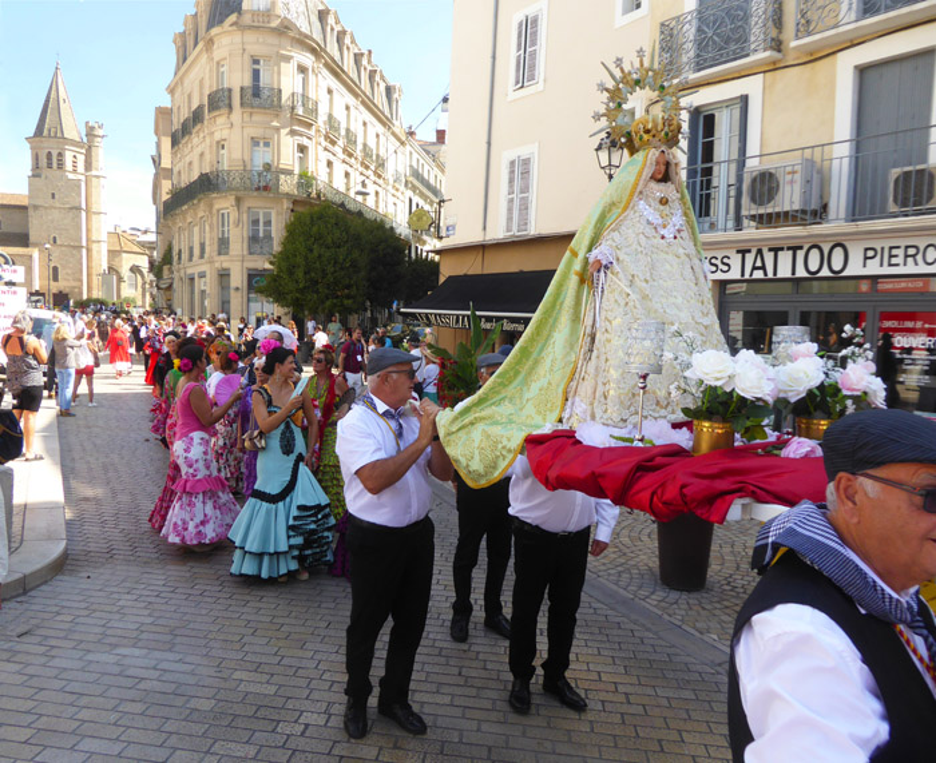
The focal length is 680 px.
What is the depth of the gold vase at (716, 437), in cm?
264.1
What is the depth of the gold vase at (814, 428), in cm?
281.2
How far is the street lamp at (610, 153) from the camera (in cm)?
421.1
